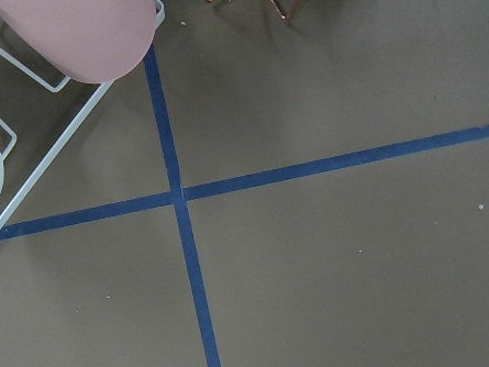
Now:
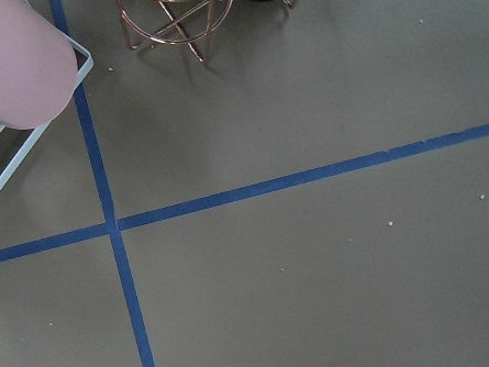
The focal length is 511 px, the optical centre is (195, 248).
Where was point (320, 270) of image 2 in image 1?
[400, 254]
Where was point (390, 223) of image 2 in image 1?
[480, 207]
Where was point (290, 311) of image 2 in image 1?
[365, 296]
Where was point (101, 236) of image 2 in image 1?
[165, 206]
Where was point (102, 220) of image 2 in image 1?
[167, 188]
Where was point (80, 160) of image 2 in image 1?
[146, 122]
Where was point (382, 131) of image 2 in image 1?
[478, 104]
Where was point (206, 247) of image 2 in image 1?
[277, 223]
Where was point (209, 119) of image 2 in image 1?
[288, 82]
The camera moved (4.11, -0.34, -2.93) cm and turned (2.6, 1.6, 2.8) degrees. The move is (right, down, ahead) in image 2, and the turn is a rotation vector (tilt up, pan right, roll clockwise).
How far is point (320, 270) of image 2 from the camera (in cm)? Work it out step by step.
In image 1: (400, 254)
Lens distortion: small
Without the rotation = (400, 254) rotated by (-2.6, -1.6, -2.8) degrees = (384, 267)
Disparity in x = 384 - 320 = 64 px
Pixels from centre = 384 - 195 = 189 px
Depth = (focal length * move right - pixels from centre * move ahead) / disparity = (511 * 4.11 - 189 * (-2.93)) / 64 = (2100.21 - (-553.77)) / 64 = 2653.98 / 64 = 41.5 cm
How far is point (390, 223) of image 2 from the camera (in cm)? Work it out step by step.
In image 1: (480, 207)
Lens distortion: small
Without the rotation = (480, 207) rotated by (-2.6, -1.6, -2.8) degrees = (459, 217)
Disparity in x = 459 - 390 = 69 px
Pixels from centre = 459 - 195 = 264 px
Depth = (focal length * move right - pixels from centre * move ahead) / disparity = (511 * 4.11 - 264 * (-2.93)) / 69 = (2100.21 - (-773.52)) / 69 = 2873.73 / 69 = 41.6 cm
